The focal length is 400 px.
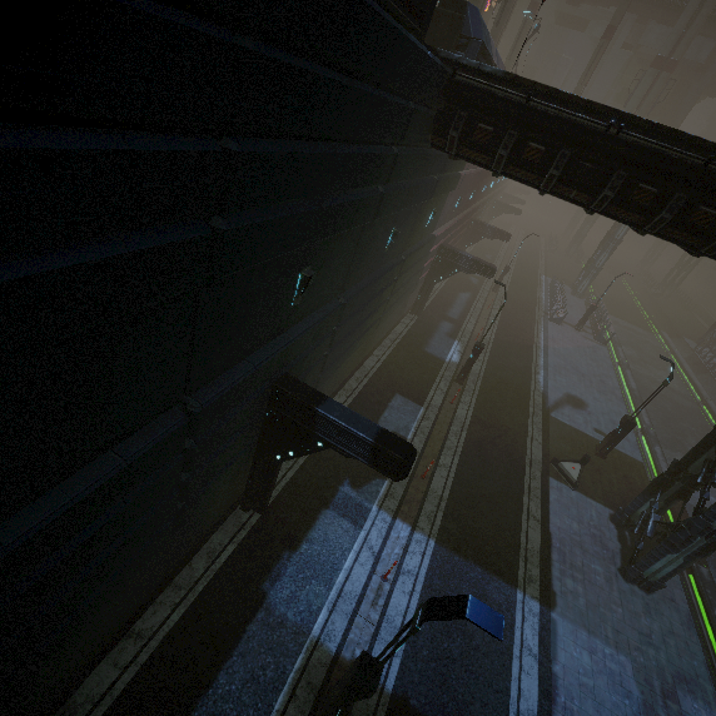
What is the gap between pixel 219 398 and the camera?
707cm

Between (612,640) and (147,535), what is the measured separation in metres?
13.7

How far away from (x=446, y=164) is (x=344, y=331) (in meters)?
7.40

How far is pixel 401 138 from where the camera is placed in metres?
9.18

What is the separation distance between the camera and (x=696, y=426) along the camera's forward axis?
1159 inches

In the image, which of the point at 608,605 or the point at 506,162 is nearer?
the point at 506,162

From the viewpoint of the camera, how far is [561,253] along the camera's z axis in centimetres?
6114

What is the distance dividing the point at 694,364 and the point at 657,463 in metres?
23.5

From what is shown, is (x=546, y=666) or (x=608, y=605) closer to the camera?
(x=546, y=666)

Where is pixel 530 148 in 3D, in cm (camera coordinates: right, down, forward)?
(421, -517, 993)

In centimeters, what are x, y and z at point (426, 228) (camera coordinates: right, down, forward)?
(311, -600, 1852)

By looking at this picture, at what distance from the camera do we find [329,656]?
964 cm

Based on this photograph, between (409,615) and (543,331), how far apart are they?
26388mm

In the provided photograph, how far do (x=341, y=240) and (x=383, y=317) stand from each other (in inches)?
366

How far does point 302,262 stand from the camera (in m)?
7.96

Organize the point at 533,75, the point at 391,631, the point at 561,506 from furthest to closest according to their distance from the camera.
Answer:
the point at 533,75 → the point at 561,506 → the point at 391,631

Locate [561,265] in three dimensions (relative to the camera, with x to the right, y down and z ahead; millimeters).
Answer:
(26854, -12272, 53846)

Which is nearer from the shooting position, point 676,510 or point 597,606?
point 597,606

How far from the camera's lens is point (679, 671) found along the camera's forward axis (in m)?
12.4

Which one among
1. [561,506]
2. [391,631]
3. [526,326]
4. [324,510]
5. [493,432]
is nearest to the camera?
[391,631]

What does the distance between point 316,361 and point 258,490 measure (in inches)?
158

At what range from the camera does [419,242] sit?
1898 centimetres

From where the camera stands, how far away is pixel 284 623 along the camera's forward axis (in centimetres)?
984
